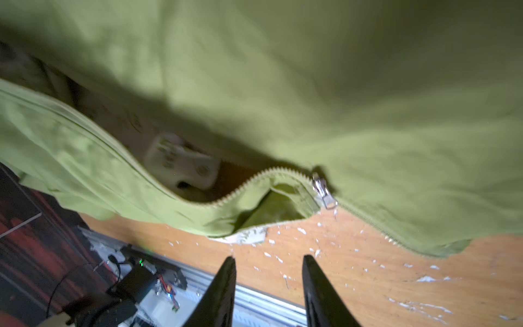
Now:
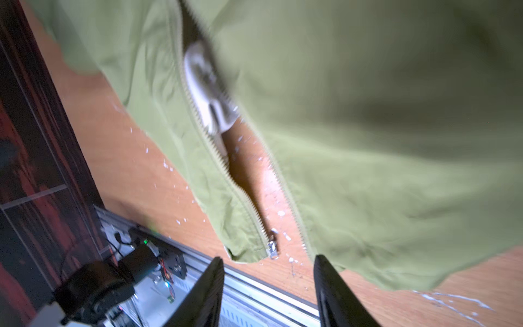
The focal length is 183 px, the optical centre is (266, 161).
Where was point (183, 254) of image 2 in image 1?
[181, 270]
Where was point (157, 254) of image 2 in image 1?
[154, 272]
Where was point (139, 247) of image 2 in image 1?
[135, 266]
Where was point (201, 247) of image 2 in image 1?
[198, 263]
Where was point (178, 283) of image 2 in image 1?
[181, 293]
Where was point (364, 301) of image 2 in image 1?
[350, 306]
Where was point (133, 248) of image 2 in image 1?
[130, 267]
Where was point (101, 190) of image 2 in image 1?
[82, 213]
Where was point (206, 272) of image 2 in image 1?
on the gripper
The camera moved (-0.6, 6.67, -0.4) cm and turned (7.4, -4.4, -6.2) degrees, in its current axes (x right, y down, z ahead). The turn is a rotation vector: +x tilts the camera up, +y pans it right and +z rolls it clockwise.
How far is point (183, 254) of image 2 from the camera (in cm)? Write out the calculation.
In image 1: (181, 270)
Lens distortion: small, but non-square pixels can throw off triangulation
Estimated depth ≈ 37.8 cm
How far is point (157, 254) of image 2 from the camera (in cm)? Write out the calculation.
In image 1: (154, 272)
Lens distortion: small, but non-square pixels can throw off triangulation
Estimated depth ≈ 41.2 cm
